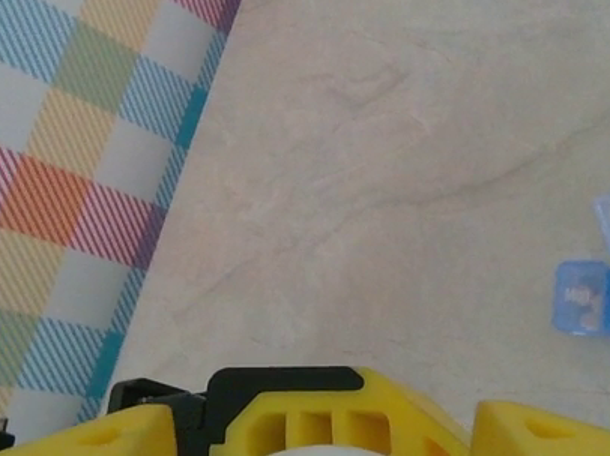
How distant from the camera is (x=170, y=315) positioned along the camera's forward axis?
2.118 ft

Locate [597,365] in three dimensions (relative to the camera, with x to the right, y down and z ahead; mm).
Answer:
(160, 75, 323)

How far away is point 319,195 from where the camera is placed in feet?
1.745

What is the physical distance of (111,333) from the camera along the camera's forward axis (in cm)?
77.2

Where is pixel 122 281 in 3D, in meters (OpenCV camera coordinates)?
(-0.238, 0.069, 0.773)

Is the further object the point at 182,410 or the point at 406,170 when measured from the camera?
the point at 406,170

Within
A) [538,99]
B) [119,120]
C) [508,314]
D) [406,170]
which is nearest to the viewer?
[508,314]

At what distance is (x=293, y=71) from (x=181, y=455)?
20.89 inches

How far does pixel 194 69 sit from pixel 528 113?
52.9 cm

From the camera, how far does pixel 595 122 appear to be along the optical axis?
366 mm

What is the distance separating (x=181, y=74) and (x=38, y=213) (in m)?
0.262

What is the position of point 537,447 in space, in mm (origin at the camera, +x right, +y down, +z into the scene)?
(29, 27, 73)

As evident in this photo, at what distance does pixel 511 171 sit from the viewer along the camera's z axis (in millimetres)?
399

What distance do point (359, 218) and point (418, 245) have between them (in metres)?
0.067

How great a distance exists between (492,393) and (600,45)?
9.25 inches

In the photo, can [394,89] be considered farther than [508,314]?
Yes

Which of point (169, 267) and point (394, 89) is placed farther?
point (169, 267)

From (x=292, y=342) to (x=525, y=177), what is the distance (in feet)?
0.759

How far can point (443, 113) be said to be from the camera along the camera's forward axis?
17.99 inches

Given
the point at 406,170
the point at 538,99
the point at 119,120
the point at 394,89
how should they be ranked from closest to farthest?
the point at 538,99 → the point at 406,170 → the point at 394,89 → the point at 119,120

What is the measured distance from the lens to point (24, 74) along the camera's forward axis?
668mm

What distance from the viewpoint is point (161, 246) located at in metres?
0.708

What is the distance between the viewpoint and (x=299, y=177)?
55.9 centimetres
